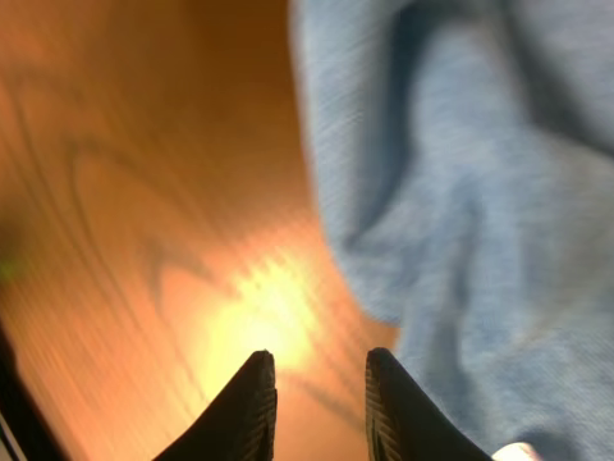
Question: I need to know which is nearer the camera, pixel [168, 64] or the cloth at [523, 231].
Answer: cloth at [523, 231]

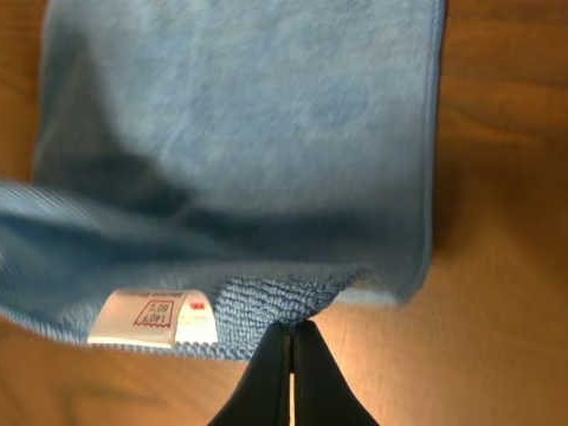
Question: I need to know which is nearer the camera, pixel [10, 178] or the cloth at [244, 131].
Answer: cloth at [244, 131]

